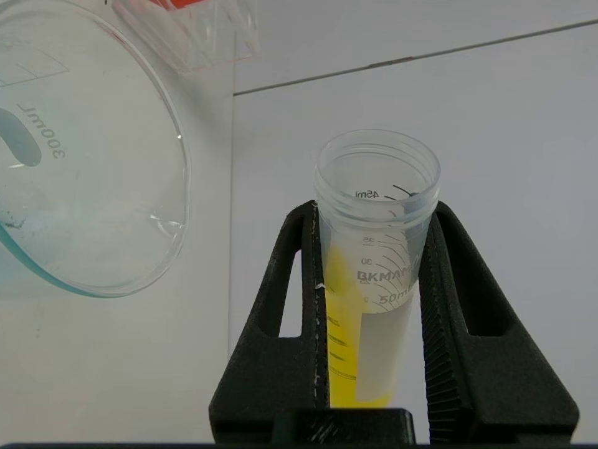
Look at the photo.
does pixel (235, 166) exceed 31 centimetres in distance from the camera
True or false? True
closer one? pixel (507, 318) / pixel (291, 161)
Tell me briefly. Comparing pixel (507, 318) and pixel (291, 161), the smaller distance from the camera belongs to pixel (507, 318).
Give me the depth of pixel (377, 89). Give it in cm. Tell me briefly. From the viewpoint of this photo, pixel (377, 89) is 39.9 centimetres away.
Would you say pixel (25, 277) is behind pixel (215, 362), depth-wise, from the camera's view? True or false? False
